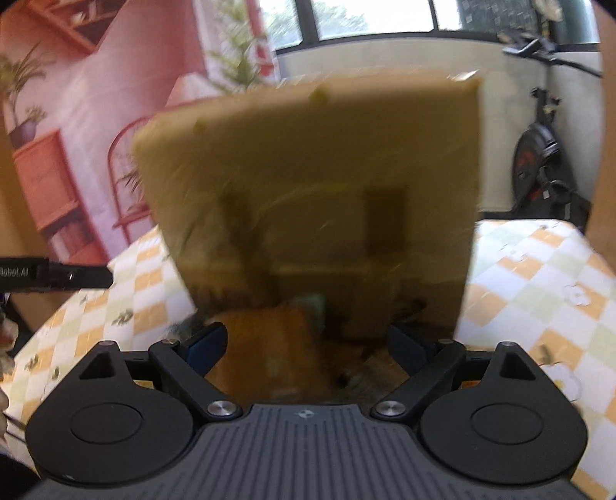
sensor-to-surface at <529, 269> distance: 28.8 cm
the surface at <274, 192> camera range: 19.6 cm
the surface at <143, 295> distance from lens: 39.0 cm
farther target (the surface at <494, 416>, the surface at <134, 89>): the surface at <134, 89>
